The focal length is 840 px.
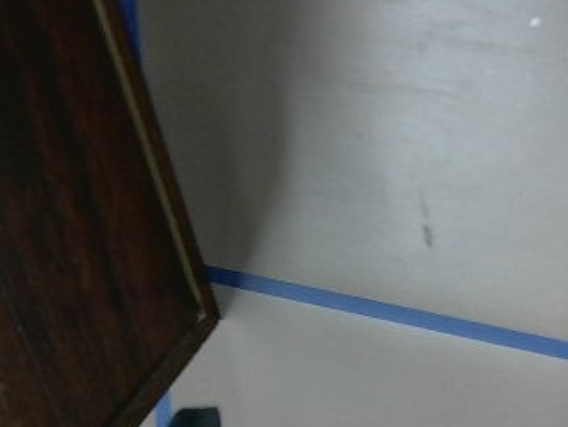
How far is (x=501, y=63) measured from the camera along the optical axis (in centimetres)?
31.4

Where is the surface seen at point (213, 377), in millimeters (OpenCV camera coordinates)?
(-36, 86, 446)

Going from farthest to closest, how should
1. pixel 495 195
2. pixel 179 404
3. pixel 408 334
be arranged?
pixel 179 404 → pixel 408 334 → pixel 495 195

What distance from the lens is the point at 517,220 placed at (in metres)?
0.341

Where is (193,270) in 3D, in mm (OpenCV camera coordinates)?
(-41, 27, 402)

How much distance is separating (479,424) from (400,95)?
16.9 cm

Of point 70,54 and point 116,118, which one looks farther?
point 116,118

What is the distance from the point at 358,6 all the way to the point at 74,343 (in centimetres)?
16.7

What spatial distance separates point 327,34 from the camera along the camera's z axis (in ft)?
1.102

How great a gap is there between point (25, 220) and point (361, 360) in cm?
17.4

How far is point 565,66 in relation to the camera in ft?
1.000

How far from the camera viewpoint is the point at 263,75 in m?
0.355

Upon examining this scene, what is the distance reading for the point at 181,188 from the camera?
39.7 centimetres

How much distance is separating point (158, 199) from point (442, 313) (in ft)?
0.447

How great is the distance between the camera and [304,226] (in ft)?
1.253

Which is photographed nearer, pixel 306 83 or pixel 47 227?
pixel 47 227

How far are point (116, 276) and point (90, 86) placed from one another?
7.6cm

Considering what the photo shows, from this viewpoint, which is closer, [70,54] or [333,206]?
[70,54]

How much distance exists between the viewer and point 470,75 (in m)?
0.321

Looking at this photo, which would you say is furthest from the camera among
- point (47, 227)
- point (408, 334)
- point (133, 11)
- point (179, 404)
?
point (179, 404)

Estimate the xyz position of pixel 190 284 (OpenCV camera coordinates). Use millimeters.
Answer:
(-43, 33, 399)

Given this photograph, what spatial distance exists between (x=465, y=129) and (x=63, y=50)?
157mm

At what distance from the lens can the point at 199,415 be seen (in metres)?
0.143
